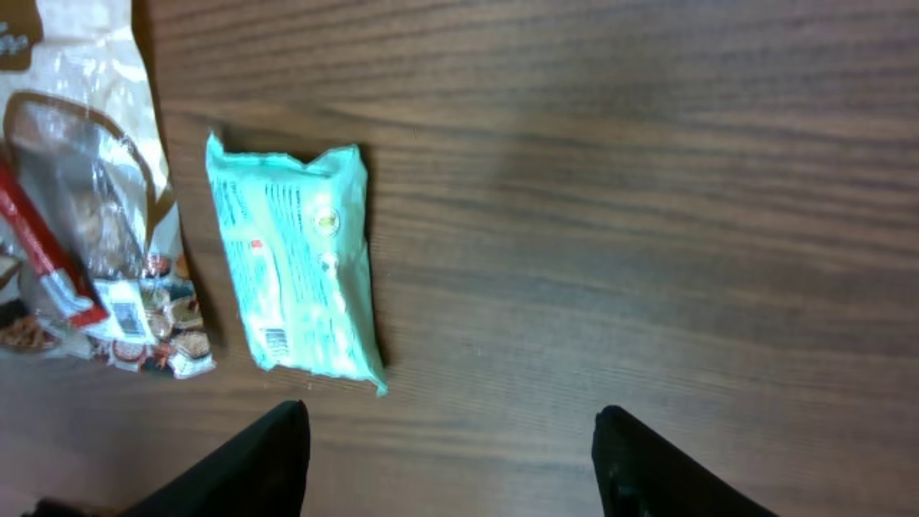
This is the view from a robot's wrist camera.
Straight-line range from the fingertips to the packet near (289, 203): 13.4 cm.
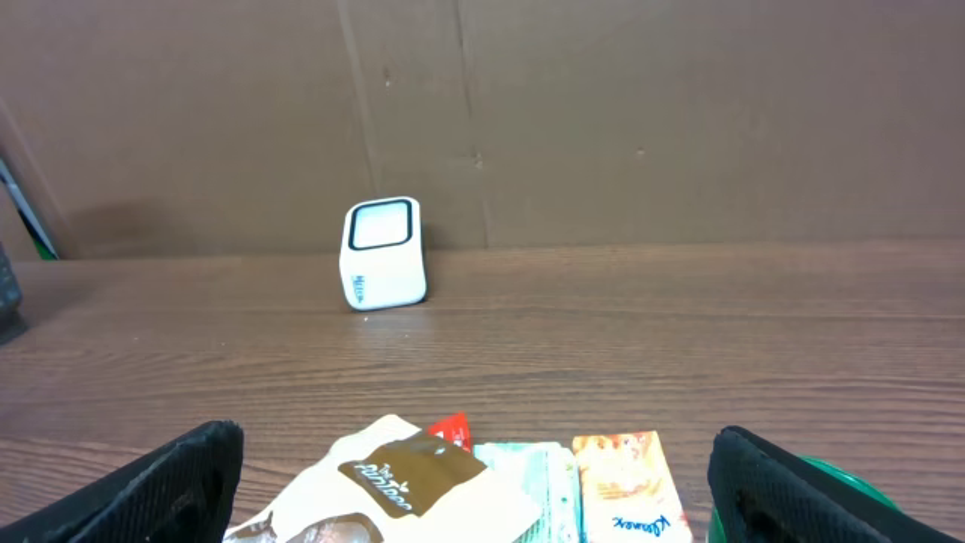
Straight-line range from the fingertips to the packet near (631, 500): 20.2 cm.
